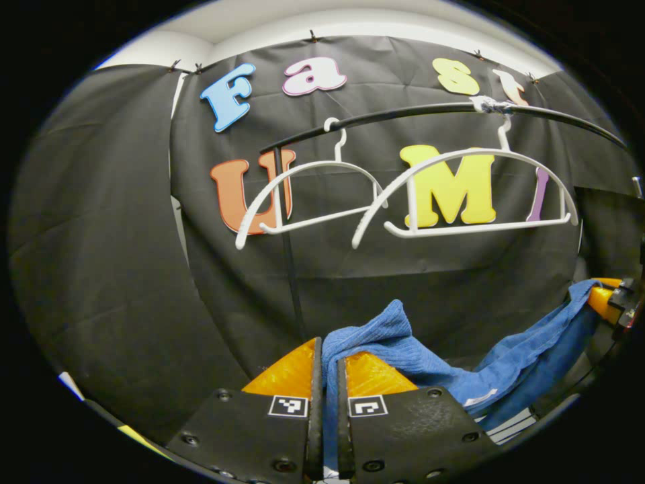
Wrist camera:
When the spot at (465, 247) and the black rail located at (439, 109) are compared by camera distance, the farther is the spot at (465, 247).
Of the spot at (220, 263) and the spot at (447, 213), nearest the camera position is the spot at (447, 213).
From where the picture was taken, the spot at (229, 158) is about 0.62 m away.
